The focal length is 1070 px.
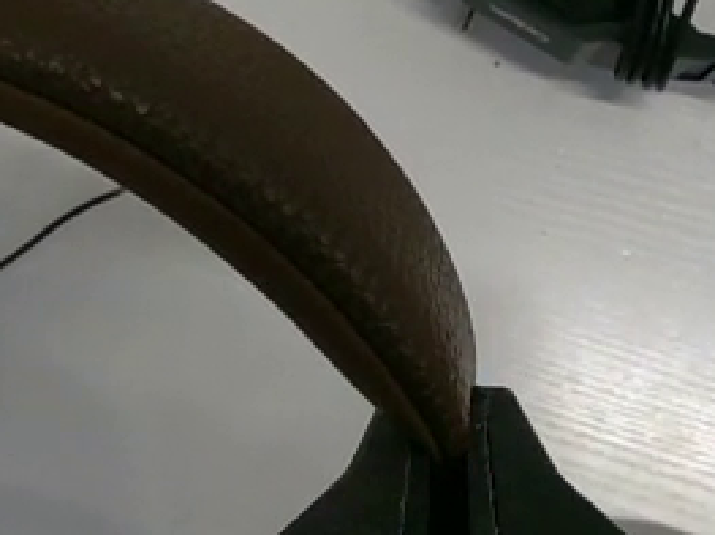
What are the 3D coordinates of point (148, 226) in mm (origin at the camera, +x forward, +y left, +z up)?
(391, 74, 15)

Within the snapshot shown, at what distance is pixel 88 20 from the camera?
10.2 centimetres

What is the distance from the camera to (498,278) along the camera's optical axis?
375mm

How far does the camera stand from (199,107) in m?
0.10

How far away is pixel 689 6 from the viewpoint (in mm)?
315

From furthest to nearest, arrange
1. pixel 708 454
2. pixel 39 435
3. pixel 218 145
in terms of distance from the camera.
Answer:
pixel 39 435
pixel 708 454
pixel 218 145

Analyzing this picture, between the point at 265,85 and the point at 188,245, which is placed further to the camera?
the point at 188,245

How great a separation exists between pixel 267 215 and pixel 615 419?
287mm

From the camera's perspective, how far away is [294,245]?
10.4cm

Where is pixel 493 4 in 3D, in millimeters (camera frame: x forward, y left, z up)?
(337, -44, 84)

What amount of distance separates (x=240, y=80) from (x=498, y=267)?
0.907 ft

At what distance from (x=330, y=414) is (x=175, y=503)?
62 millimetres

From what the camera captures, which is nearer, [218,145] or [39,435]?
[218,145]

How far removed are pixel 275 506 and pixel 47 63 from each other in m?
0.30

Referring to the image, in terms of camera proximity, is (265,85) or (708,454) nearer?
(265,85)

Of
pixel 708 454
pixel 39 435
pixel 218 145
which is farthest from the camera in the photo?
pixel 39 435

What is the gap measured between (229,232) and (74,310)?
0.990ft

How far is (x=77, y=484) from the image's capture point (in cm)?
38.5

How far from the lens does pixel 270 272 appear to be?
0.10 m

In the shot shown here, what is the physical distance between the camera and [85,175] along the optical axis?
0.40 meters

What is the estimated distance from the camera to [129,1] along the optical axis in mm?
106

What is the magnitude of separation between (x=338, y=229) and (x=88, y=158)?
2.4cm

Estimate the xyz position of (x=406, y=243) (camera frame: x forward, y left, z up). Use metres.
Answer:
(0.115, -0.005, 0.003)
